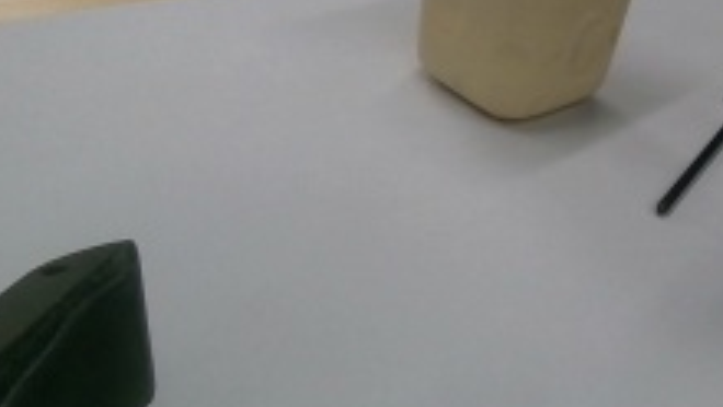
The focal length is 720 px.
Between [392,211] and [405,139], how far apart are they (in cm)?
5.7

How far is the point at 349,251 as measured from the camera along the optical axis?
0.870 feet

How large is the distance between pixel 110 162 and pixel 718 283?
247mm

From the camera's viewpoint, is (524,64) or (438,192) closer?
(438,192)

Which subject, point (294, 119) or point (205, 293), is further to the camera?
point (294, 119)

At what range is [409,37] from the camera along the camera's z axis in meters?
0.425

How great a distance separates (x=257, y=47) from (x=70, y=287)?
33.5 centimetres

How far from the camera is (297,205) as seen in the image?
0.939 ft

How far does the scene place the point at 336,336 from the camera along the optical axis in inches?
9.08

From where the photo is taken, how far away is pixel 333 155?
12.43 inches

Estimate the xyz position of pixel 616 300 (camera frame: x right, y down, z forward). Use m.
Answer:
(0.093, 0.035, 0.253)

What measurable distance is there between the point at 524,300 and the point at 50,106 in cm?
22.6

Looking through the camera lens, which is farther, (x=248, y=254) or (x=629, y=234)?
(x=629, y=234)

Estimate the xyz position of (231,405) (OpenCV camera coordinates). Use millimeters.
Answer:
(-37, 58, 206)

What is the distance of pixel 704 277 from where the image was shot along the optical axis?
26.7cm

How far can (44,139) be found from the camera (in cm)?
30.9

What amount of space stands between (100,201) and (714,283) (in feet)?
0.778

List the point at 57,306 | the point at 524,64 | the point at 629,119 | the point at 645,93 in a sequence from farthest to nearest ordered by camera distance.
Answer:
the point at 645,93
the point at 629,119
the point at 524,64
the point at 57,306

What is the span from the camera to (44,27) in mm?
394

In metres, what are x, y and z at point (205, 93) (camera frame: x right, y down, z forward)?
(-0.074, -0.053, 0.351)

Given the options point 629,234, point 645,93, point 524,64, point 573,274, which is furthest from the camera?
point 645,93

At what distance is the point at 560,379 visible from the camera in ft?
0.728

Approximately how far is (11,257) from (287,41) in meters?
0.206
